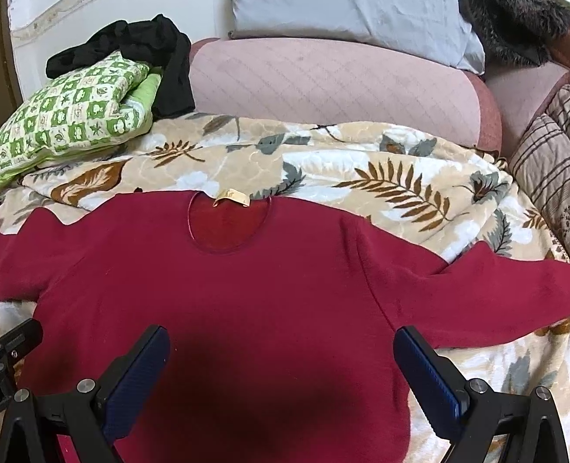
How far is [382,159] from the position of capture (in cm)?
38.2

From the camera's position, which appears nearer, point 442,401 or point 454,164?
point 442,401

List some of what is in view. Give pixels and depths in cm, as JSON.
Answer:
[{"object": "green checked folded cloth", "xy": [70, 117], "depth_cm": 35.4}, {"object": "black garment", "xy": [145, 51], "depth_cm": 44.8}, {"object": "pink bolster", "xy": [332, 82], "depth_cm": 45.0}]

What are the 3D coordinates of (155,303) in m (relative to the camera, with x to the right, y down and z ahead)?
(-0.115, 0.063, 0.212)

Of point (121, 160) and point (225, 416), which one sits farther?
point (121, 160)

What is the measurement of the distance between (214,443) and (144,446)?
5.3 cm

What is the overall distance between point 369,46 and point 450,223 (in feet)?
1.418

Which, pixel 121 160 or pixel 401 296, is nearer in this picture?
pixel 401 296

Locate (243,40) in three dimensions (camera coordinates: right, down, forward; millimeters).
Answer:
(-90, -436, 492)

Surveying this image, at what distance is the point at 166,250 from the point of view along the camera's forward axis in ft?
0.853

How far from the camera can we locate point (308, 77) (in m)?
0.453

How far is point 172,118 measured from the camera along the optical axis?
48.2 cm

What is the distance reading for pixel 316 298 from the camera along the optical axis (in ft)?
0.720

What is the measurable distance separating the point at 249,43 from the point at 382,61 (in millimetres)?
280

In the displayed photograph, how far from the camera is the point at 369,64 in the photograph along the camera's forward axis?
446 millimetres

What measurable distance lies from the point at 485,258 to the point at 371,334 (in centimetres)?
16.8

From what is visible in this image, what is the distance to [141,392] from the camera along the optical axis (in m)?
0.074

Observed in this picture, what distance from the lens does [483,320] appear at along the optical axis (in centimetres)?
19.3
